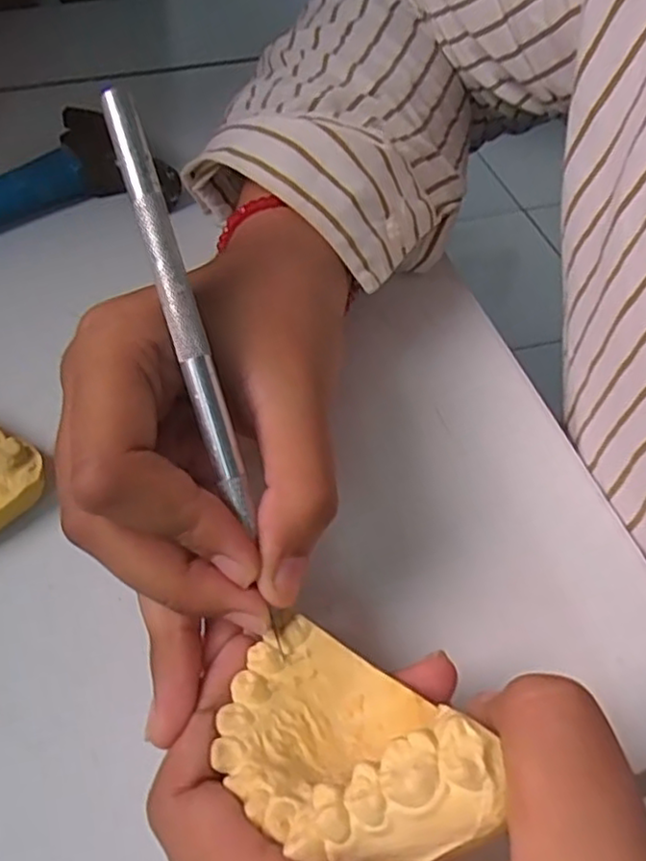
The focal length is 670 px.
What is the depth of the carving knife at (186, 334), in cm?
15.8
